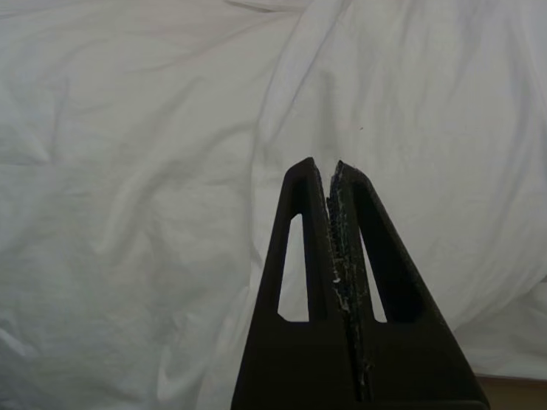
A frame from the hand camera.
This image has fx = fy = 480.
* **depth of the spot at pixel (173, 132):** 415 millimeters
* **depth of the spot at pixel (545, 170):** 333 millimeters
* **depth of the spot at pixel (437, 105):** 354 millimeters
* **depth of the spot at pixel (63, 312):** 420 millimeters
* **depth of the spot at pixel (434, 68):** 367 millimeters
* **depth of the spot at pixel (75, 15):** 502 millimeters
